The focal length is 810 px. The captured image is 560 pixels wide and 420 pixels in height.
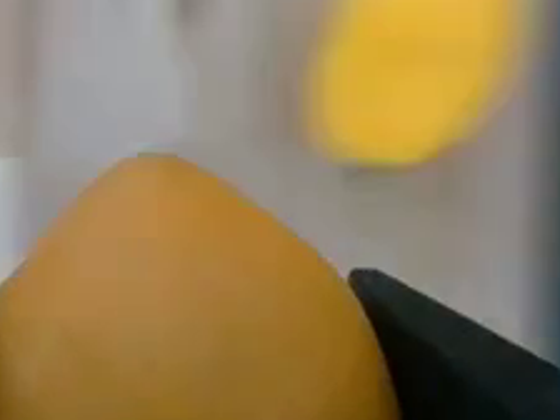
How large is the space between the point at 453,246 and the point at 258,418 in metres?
0.179

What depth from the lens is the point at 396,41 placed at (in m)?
0.203

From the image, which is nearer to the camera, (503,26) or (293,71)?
(503,26)

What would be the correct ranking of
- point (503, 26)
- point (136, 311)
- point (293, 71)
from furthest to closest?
point (293, 71)
point (503, 26)
point (136, 311)

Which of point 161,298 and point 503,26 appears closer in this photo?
point 161,298

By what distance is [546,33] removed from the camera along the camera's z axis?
248 mm

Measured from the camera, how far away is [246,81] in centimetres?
24.0

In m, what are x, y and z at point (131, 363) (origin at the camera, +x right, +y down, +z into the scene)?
(-0.015, 0.015, 0.080)

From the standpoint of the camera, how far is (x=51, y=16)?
0.232 meters

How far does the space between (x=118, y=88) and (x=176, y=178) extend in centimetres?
14.7

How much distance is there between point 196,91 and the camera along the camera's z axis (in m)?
0.239

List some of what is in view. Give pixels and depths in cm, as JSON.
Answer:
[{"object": "orange fruit", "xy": [171, 393], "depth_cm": 8.0}]

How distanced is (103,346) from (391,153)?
14.7 centimetres

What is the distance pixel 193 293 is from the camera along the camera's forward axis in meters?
0.085

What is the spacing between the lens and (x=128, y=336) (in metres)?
0.082

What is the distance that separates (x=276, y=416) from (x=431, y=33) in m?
0.140

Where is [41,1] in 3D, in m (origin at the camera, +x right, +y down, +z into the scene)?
(-0.071, -0.062, 0.231)

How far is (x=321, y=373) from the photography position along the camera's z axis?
0.281 ft
